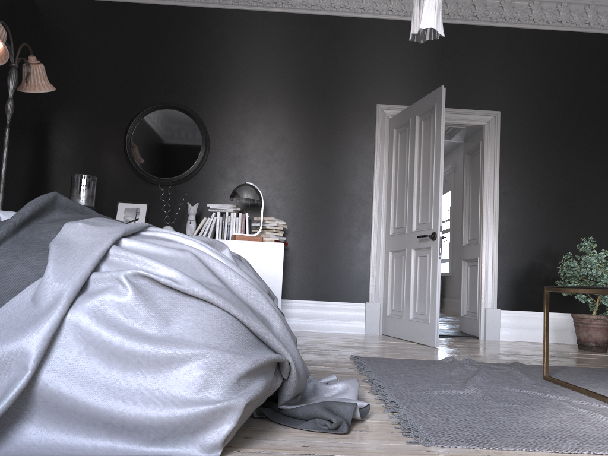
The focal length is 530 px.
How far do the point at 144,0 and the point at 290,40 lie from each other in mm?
1670

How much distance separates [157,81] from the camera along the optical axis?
19.0 feet

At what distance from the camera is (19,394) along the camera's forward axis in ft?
4.57

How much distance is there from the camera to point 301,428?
182 centimetres

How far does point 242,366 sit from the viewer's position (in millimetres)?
1607

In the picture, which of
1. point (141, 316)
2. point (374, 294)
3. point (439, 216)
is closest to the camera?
point (141, 316)

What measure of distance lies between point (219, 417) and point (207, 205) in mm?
4063

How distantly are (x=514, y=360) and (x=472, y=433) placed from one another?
2382mm

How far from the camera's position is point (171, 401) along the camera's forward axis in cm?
149

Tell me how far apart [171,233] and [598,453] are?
1.72 m

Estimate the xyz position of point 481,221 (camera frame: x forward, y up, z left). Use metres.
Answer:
(5.83, 0.19, -1.97)

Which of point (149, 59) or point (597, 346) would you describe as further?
point (149, 59)

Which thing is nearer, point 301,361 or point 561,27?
point 301,361

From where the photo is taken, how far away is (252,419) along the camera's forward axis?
6.36 feet

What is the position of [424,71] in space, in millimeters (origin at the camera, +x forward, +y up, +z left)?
(5909, 1874, -1349)

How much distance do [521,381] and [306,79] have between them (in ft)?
13.2

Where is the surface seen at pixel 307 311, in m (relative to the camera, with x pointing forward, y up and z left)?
(5.62, -0.78, -0.03)

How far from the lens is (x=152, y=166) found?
5.68 m

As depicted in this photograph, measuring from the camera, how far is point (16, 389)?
1383 millimetres

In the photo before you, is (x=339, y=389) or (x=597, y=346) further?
(x=597, y=346)

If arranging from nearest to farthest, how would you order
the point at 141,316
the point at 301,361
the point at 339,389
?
1. the point at 141,316
2. the point at 301,361
3. the point at 339,389

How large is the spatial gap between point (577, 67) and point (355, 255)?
131 inches

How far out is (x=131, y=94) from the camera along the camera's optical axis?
18.9 feet
